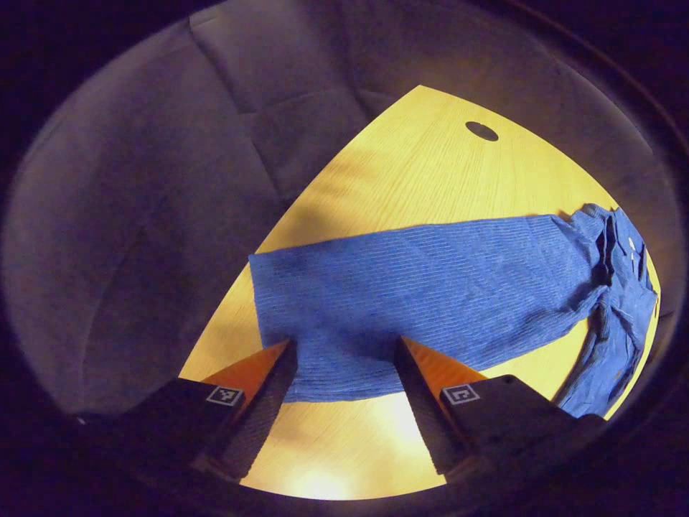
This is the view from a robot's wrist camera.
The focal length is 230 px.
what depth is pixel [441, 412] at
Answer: Roughly 6.4 cm
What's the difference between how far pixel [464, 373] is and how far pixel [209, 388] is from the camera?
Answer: Roughly 2.1 cm
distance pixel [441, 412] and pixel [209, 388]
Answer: Roughly 9.7 cm
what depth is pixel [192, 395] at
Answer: Roughly 6.4 cm
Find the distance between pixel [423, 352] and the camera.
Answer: Roughly 12.3 cm
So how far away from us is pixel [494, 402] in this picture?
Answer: Roughly 5.8 cm
